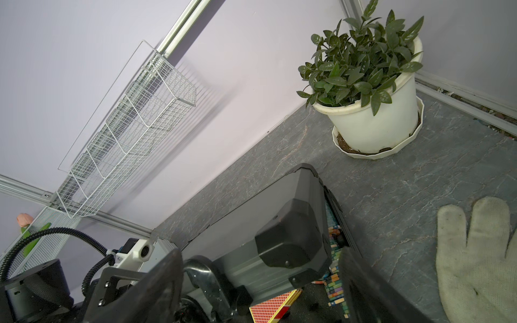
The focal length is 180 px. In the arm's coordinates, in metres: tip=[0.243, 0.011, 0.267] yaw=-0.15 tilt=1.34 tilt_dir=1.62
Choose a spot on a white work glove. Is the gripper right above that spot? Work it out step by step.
White work glove: at (464, 285)
Going straight down, the gripper lands at: (389, 318)
Error right in the image ≈ 0.089 m
Error up in the image ≈ 0.021 m
Image right, in the arm's axes = (cos(yaw), sin(yaw)) = (cos(-0.15), sin(-0.15)) = (0.989, -0.149)
Image up, in the arm's axes = (-sin(yaw), cos(yaw)) = (0.149, 0.989)
Move = error right · image right + error up · image up = 0.089 · (0.989, -0.149) + 0.021 · (0.149, 0.989) = (0.091, 0.008) m
Target = tip + move = (0.243, 0.011) + (0.091, 0.008) = (0.334, 0.019) m
Distance to move = √(0.091² + 0.008²) = 0.091 m
Lined up (within 0.02 m)? 0.091 ≥ 0.02, so no
